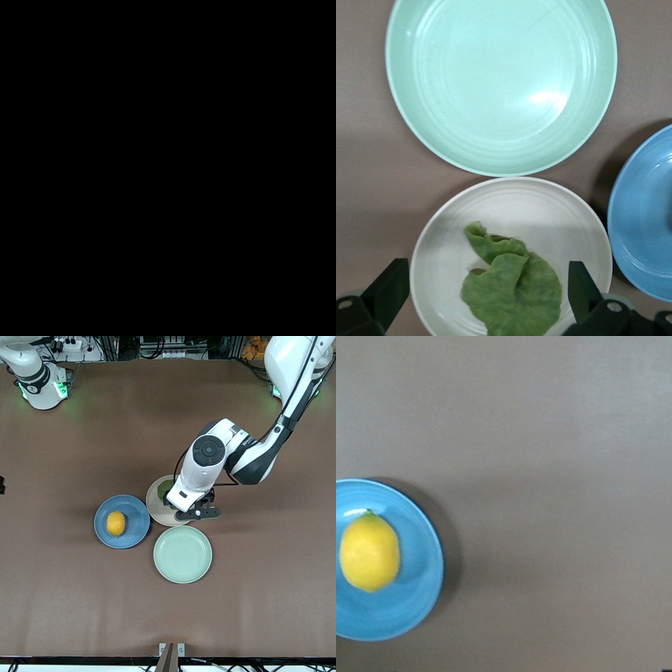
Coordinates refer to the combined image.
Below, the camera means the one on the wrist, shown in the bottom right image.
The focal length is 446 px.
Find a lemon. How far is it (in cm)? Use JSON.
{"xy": [368, 552], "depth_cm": 47.8}
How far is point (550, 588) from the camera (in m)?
0.543
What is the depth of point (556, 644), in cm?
55.6
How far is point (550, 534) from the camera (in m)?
0.532
